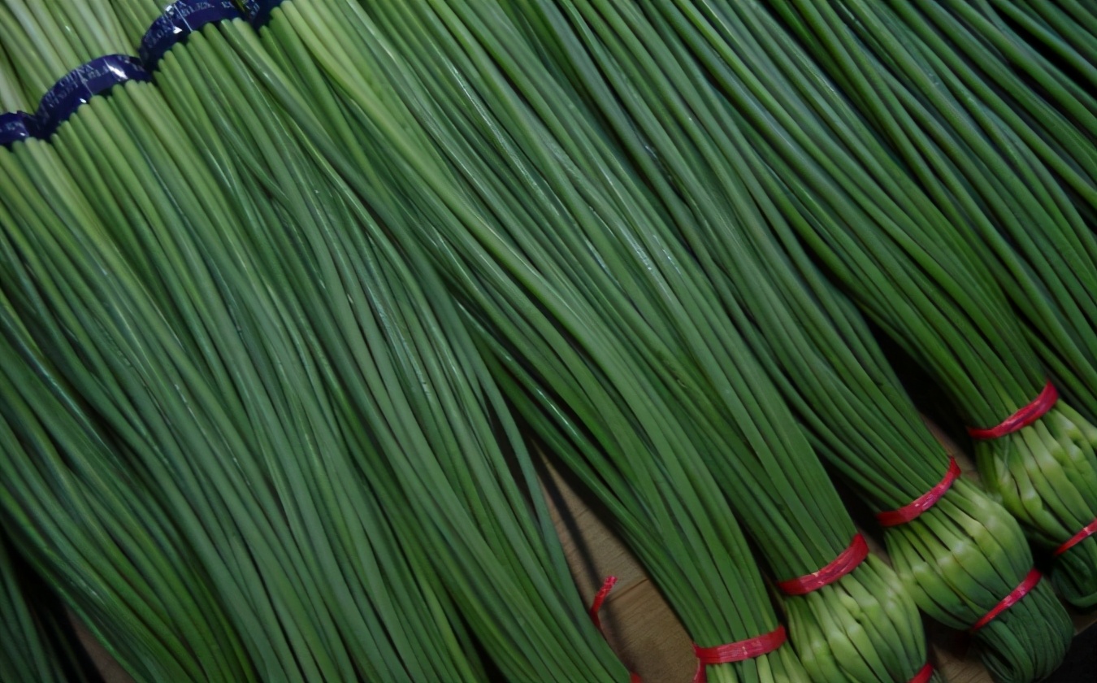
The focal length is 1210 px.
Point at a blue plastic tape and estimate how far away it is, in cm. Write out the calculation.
Pixel: (84, 89)
Edge pixels: (37, 119), (136, 57)
Size in pixels = √((136 − 37)² + (119 − 57)²) = 117 px
Real size ≈ 5.2 cm
Depth = focal length × real size ÷ size in pixels = 1210 × 5.2 ÷ 117 = 53.8 cm
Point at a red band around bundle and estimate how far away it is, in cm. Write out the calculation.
Pixel: (828, 570)
Edge pixels: (786, 594), (868, 547)
Size in pixels = √((868 − 786)² + (594 − 547)²) = 95 px
Real size ≈ 4.2 cm
Depth = focal length × real size ÷ size in pixels = 1210 × 4.2 ÷ 95 = 53.5 cm
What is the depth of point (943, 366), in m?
0.564
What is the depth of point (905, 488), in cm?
55.5
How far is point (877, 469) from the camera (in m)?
0.555
